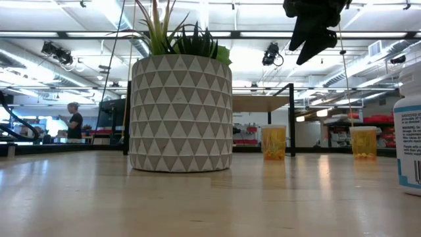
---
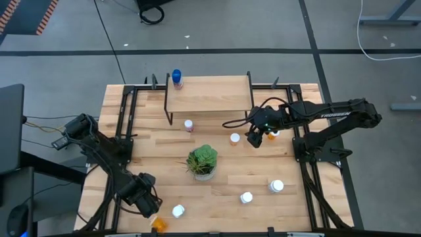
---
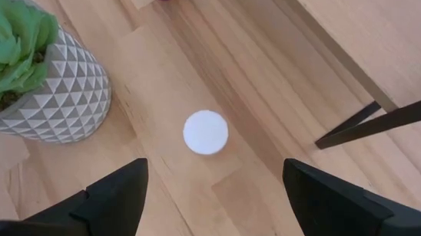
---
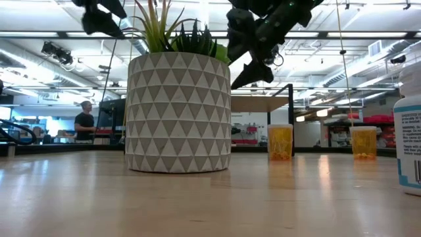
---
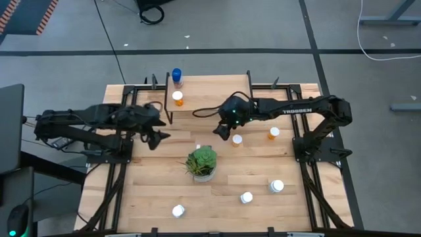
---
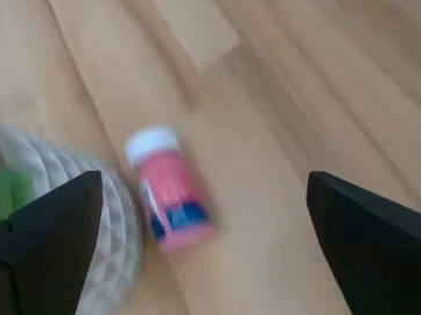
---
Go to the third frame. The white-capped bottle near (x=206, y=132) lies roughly 13.9 cm from the fingertips.
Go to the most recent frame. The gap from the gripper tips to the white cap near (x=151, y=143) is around 15.2 cm.
